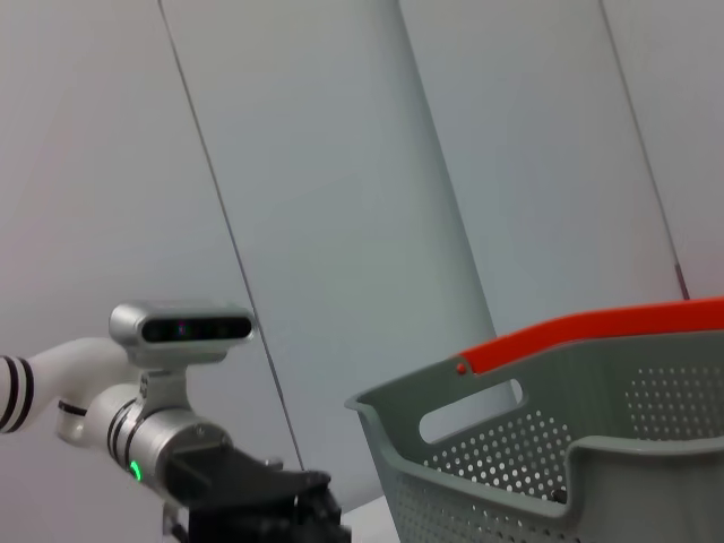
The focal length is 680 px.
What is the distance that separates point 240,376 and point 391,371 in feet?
0.691

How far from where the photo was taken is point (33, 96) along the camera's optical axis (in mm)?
810

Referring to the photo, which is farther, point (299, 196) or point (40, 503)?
point (299, 196)

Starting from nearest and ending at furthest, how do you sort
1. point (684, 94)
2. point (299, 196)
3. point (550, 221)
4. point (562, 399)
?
1. point (684, 94)
2. point (562, 399)
3. point (550, 221)
4. point (299, 196)

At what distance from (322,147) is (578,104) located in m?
0.377

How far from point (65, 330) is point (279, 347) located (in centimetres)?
25.5

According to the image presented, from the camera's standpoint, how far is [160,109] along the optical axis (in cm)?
86.4

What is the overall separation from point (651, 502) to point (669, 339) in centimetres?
33.0

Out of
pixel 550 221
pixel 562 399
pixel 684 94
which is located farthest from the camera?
pixel 550 221

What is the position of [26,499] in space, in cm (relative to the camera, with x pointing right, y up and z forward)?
(-38.1, -25.1, 77.0)

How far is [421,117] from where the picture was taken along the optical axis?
1004 mm

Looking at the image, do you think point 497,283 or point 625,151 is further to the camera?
point 497,283

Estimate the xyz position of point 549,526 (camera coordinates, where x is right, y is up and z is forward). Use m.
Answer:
(0.088, -0.123, 0.337)

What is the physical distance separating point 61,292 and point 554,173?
574mm

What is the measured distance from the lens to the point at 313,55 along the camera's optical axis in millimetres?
951

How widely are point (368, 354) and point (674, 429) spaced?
0.440m

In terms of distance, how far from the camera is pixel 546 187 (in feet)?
2.501

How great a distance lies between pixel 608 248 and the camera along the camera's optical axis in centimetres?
69.1

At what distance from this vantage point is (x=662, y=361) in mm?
585

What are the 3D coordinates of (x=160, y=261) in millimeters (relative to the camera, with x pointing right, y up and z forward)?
(-256, 15, 845)

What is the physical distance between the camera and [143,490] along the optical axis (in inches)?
32.03

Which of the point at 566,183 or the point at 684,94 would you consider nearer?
the point at 684,94

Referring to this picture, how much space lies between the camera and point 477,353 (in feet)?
2.086
